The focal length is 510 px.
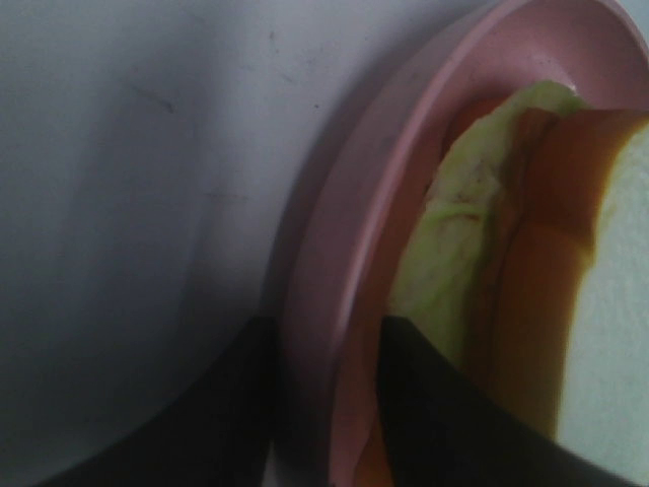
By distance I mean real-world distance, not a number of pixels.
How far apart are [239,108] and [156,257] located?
3.7cm

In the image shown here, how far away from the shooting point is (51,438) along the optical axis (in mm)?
94

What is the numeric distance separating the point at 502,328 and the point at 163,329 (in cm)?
8.2

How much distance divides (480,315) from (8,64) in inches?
4.53

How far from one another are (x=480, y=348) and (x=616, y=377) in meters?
0.041

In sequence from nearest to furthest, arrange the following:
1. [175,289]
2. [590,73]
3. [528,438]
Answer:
[528,438]
[175,289]
[590,73]

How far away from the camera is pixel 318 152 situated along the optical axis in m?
0.128

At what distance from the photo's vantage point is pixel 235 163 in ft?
0.371

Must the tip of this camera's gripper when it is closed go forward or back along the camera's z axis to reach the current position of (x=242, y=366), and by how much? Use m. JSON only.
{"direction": "back", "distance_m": 0.028}

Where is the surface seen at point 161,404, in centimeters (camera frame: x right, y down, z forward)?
(-3.4, 3.8, 10.8)

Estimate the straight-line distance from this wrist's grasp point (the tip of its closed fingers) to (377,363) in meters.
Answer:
0.013

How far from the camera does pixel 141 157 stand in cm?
9.9

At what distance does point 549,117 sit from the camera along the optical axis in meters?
0.135

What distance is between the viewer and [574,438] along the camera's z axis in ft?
0.422

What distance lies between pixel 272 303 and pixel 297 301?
0.073ft

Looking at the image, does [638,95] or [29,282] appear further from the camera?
[638,95]

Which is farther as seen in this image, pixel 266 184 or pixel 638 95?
pixel 638 95

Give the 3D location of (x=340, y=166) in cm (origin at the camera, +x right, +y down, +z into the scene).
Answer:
(0.4, -1.3, 11.1)

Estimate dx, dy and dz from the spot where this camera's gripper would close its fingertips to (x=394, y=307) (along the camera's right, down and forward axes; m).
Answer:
(0.018, -0.010, 0.009)

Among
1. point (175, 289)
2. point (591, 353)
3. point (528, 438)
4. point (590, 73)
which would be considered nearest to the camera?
point (528, 438)

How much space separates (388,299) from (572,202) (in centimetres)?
5.0

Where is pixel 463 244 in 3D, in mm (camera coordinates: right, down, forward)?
(37, 5, 132)

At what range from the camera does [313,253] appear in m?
0.103

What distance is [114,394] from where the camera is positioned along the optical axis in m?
0.101

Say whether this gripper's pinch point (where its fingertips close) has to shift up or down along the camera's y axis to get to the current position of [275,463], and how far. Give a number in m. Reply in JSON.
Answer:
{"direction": "down", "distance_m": 0.023}

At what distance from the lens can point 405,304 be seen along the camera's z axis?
12.9 cm

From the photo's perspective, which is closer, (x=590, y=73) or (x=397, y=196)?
(x=397, y=196)
